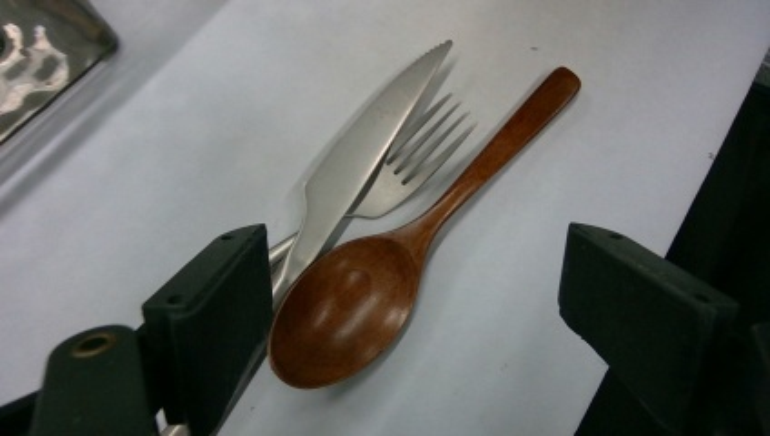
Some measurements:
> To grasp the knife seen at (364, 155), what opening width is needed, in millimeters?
About 21 mm.
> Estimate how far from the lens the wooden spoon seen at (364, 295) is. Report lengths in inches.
About 6 in from the camera.
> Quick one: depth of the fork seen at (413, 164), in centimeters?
Roughly 17 cm.
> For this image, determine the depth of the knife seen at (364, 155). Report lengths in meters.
Somewhere near 0.17 m.
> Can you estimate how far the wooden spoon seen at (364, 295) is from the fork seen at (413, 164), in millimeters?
Approximately 61 mm.
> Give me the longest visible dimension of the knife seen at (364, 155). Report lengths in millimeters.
Roughly 110 mm at its longest.
